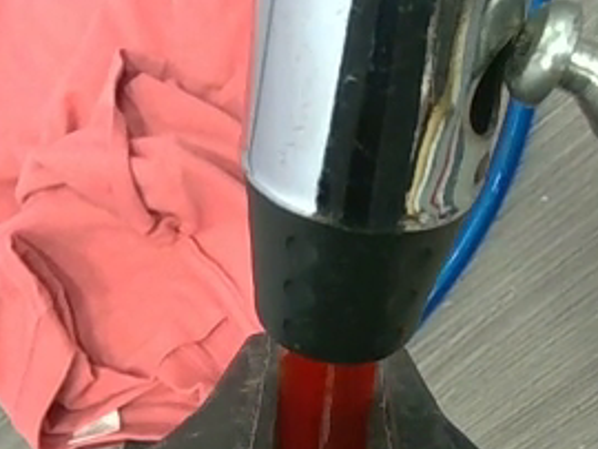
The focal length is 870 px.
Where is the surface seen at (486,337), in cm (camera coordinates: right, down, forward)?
(8.0, 4.9, 36.9)

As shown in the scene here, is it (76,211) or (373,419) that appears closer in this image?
(373,419)

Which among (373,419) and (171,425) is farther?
(171,425)

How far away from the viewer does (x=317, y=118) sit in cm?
8.7

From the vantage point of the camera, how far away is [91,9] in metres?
0.501

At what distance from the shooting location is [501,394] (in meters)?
0.361

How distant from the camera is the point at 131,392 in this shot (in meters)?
0.436

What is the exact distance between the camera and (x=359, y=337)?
104 millimetres

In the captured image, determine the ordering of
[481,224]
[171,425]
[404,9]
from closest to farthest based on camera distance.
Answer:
[404,9] → [481,224] → [171,425]

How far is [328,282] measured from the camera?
0.321 ft

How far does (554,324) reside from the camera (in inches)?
14.01

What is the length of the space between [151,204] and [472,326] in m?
0.159

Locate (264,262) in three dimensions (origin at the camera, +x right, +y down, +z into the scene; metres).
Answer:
(-0.004, 0.004, 0.102)

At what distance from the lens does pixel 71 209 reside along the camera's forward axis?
16.94 inches

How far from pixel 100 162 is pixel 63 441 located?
0.476ft

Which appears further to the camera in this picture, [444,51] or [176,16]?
[176,16]

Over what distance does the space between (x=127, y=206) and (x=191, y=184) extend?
0.113 feet

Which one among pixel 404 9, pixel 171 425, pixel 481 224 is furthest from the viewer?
pixel 171 425

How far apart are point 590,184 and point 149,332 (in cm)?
22.4

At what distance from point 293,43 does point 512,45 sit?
0.022 meters

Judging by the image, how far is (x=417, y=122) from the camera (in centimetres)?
8.6

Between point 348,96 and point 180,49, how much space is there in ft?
1.262

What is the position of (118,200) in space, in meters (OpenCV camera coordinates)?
(-0.084, -0.011, 0.412)
